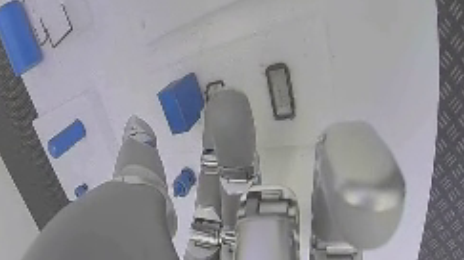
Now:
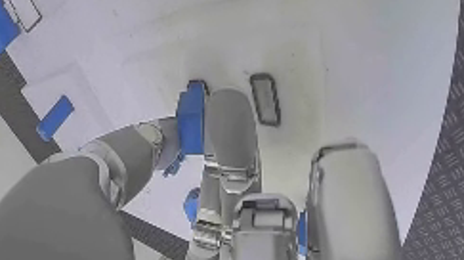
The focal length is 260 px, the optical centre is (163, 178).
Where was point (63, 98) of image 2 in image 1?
[76, 122]
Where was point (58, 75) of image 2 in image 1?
[74, 99]
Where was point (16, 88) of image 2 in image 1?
[26, 122]
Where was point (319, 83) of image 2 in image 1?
[327, 68]
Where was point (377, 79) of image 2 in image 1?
[376, 56]
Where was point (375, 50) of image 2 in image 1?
[371, 29]
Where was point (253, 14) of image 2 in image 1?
[267, 10]
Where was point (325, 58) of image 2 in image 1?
[330, 43]
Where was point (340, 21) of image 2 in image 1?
[340, 7]
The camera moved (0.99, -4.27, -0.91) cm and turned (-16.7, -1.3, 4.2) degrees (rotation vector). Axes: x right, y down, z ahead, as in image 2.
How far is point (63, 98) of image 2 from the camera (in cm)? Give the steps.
Match in image 1: (76, 122)
Lens distortion: too large to triangulate
Estimated depth ≈ 21.8 cm
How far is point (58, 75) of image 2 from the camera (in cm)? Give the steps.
Match in image 1: (74, 99)
Lens distortion: too large to triangulate
Estimated depth ≈ 20.8 cm
